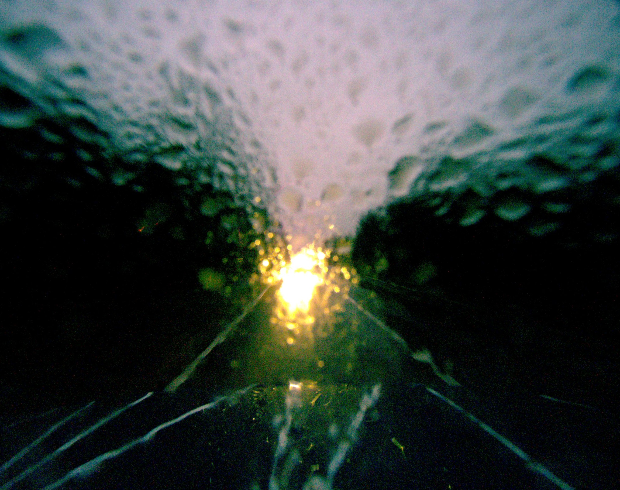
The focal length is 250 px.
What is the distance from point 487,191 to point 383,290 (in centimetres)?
1604

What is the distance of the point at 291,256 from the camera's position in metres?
62.6

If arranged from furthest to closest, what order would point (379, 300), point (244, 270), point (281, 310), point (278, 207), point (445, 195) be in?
point (244, 270) → point (278, 207) → point (445, 195) → point (379, 300) → point (281, 310)

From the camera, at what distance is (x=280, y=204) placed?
999 inches

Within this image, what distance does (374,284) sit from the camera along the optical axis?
13.9 m

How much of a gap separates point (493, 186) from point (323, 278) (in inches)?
546

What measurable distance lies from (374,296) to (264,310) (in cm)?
454

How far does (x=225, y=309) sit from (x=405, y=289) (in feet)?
27.6

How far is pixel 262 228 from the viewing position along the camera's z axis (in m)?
53.6

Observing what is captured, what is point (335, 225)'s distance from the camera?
2798 mm

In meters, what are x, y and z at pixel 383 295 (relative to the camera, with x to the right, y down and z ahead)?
(2.96, 2.08, 10.03)

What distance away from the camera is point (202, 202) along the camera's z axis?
19.4 meters

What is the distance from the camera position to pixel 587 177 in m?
15.2

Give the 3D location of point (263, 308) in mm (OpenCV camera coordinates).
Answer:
(-1533, 2083, 7826)

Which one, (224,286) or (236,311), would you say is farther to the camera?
(224,286)

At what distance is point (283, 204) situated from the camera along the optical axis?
25064 mm

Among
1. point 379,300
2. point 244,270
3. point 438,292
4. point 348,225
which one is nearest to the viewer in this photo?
point 348,225

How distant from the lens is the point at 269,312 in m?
7.41

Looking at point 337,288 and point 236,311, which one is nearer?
point 236,311

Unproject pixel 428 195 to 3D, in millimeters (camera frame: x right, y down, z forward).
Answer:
(11877, -4932, 25803)

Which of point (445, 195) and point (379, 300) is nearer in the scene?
point (379, 300)

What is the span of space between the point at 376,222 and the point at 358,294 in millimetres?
35098

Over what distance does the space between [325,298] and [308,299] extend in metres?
0.67
